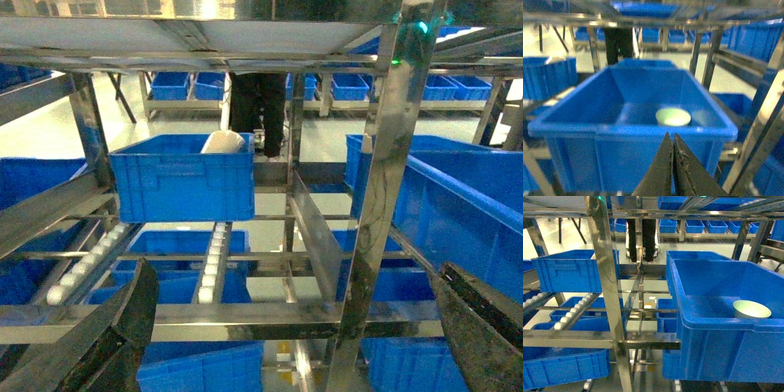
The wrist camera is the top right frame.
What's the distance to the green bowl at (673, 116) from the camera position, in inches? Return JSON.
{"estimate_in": 24.2}
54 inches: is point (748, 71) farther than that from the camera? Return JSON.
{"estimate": false}
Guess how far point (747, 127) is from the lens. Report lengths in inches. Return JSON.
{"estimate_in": 18.3}
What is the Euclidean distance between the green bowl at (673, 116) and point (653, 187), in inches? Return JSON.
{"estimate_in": 22.0}
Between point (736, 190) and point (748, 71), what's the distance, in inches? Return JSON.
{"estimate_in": 19.1}
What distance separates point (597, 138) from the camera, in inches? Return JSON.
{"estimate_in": 10.3}
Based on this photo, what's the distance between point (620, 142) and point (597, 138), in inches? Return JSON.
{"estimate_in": 1.6}
